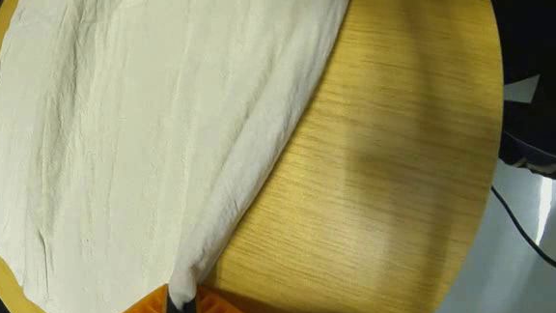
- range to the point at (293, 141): 12.0 cm
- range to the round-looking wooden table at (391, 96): 10.8 cm
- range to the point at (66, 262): 16.0 cm
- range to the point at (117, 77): 15.2 cm
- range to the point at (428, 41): 10.2 cm
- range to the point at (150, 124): 14.2 cm
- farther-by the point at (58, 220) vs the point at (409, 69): 5.9 cm
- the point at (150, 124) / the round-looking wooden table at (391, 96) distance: 11.1 cm
